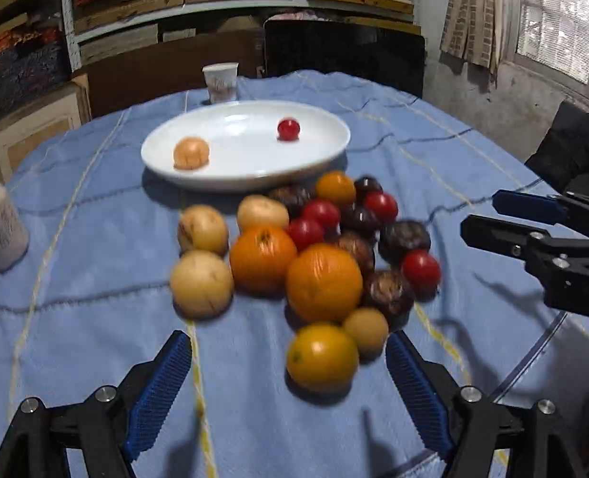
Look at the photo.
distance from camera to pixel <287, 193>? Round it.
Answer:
That's 26 centimeters.
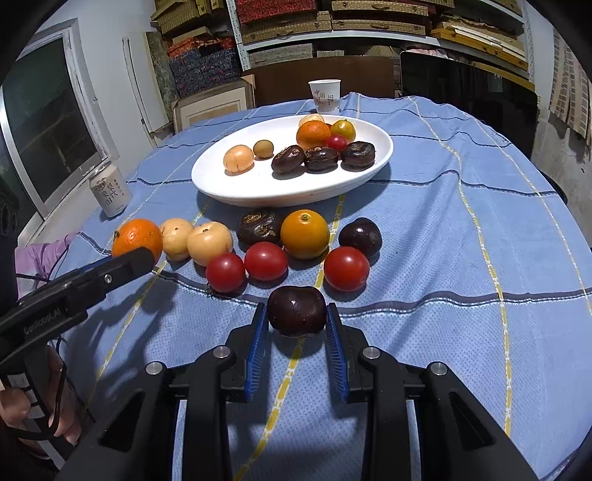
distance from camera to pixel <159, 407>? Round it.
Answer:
That's 5 centimeters.
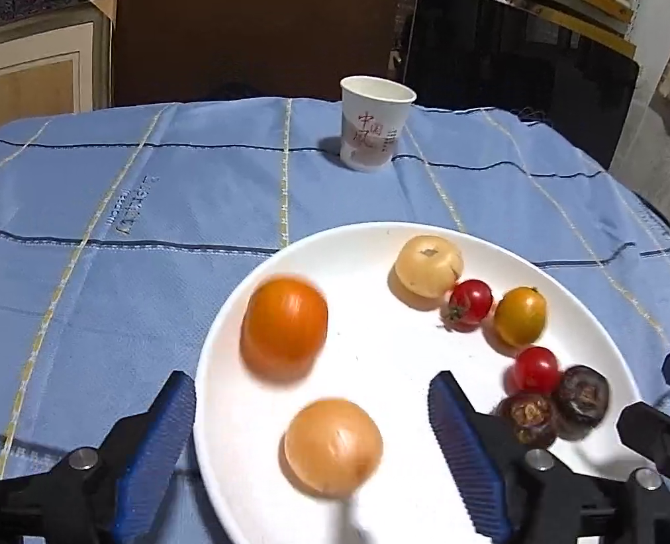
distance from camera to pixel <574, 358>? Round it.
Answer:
That's 24 centimeters.
